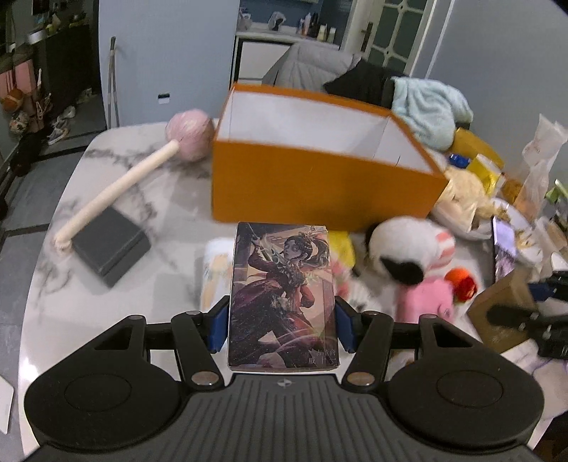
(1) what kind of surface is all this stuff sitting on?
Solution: a white marble-look table
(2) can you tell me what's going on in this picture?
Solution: a black gripper is holding a box with fantasy-style art on it above a cluttered table, with a big open orange and white box behind it.
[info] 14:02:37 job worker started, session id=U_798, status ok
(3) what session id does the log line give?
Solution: the session id is U_798.
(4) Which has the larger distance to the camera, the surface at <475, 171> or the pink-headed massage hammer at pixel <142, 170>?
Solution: the surface at <475, 171>
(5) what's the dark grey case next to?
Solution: it's on the table next to the stick with the pink head.
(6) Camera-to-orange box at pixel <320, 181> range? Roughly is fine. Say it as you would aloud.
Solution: twenty-nine centimetres
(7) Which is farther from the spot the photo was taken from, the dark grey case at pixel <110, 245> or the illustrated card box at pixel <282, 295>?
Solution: the dark grey case
